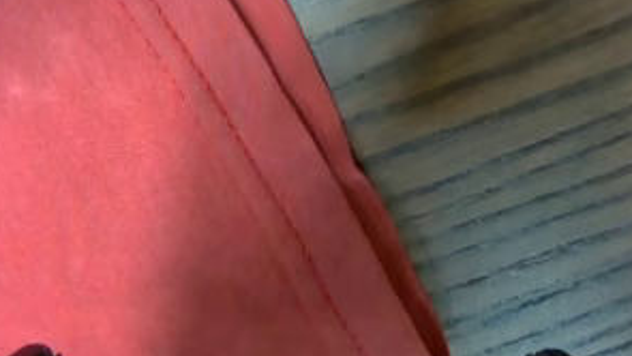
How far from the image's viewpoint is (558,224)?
143 mm

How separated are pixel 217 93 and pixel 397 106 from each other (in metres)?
0.036

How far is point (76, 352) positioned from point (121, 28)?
0.078 metres

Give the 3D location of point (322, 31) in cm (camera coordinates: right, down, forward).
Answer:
(0.1, -2.9, 13.4)

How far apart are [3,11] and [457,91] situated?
0.304ft

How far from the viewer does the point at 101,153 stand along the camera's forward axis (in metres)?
0.146

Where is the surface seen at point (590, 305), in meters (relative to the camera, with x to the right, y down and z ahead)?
(0.057, 0.026, 0.149)

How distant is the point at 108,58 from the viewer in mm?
138

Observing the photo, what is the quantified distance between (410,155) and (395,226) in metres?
0.016

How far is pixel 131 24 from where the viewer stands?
135 mm

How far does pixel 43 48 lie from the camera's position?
13.9 centimetres

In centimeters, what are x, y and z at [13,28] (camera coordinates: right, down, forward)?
(-6.2, -3.0, 13.8)

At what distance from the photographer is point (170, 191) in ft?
0.483

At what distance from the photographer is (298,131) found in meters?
0.140

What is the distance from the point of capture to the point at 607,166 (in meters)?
0.138

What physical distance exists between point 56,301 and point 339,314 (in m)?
0.065

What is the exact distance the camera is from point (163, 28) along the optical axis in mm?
134

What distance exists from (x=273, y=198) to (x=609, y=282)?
0.233 feet
